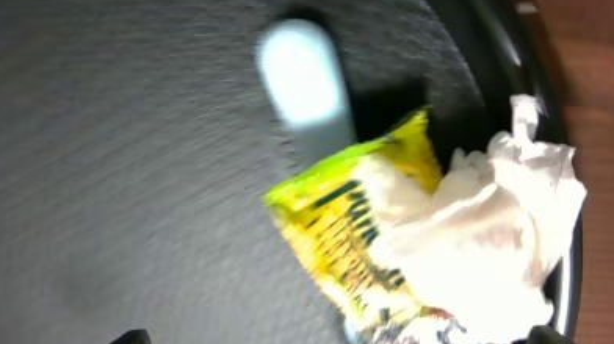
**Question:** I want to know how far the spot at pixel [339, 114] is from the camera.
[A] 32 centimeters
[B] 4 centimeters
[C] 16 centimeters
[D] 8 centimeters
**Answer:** [C] 16 centimeters

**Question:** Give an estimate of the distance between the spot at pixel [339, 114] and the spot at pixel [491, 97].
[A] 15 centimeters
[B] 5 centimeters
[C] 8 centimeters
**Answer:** [B] 5 centimeters

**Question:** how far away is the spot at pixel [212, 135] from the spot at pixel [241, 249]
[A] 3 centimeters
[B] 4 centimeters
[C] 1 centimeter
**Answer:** [B] 4 centimeters

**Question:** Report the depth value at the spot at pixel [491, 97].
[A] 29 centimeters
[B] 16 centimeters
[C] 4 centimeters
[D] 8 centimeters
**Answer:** [B] 16 centimeters

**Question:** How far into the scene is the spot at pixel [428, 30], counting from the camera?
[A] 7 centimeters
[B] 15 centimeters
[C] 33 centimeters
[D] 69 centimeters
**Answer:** [B] 15 centimeters

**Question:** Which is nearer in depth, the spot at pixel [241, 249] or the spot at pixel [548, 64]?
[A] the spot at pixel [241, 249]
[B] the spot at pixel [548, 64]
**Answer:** [B] the spot at pixel [548, 64]

